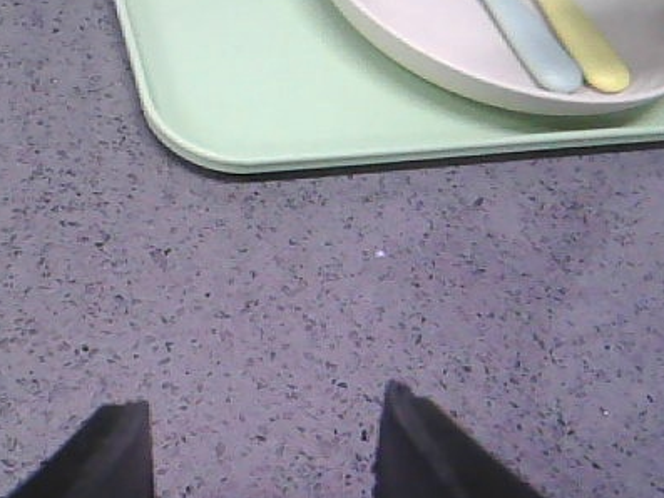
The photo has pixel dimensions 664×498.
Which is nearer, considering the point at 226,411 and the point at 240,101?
the point at 226,411

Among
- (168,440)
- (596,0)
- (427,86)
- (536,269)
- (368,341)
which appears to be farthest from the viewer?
(596,0)

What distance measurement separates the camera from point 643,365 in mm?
301

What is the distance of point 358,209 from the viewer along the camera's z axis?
12.23 inches

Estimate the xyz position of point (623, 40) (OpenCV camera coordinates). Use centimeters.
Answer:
(13.9, -10.0, 41.3)

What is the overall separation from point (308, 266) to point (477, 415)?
2.96 inches

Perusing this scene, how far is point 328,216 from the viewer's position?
0.305 m

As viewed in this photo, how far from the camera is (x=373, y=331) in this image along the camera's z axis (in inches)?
11.01

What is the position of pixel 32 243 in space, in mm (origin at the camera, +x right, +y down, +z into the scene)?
(-99, -2, 264)

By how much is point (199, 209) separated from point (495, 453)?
129mm

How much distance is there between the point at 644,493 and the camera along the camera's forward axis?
27.0 cm

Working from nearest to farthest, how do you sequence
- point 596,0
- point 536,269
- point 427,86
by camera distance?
point 536,269, point 427,86, point 596,0

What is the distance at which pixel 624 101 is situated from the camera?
343 mm

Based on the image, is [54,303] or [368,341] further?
[368,341]

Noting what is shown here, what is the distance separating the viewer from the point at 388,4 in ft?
1.263

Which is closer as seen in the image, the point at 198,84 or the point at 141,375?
the point at 141,375

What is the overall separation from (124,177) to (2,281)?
6.0 centimetres

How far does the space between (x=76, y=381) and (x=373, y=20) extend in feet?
0.618

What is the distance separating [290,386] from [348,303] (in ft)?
0.132

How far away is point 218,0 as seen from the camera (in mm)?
361

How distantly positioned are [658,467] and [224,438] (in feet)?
0.468

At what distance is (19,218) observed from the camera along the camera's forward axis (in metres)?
0.268

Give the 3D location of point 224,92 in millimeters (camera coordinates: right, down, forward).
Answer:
(-43, -63, 328)
